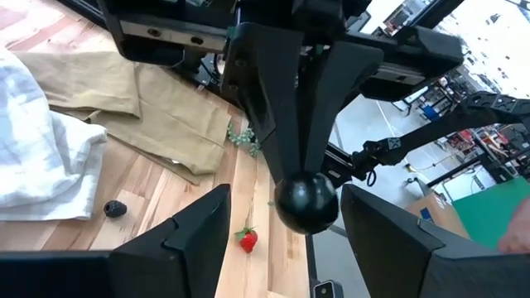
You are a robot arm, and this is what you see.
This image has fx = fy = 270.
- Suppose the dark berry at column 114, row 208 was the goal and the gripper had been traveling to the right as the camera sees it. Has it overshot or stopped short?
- overshot
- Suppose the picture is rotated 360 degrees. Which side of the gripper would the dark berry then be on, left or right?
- left
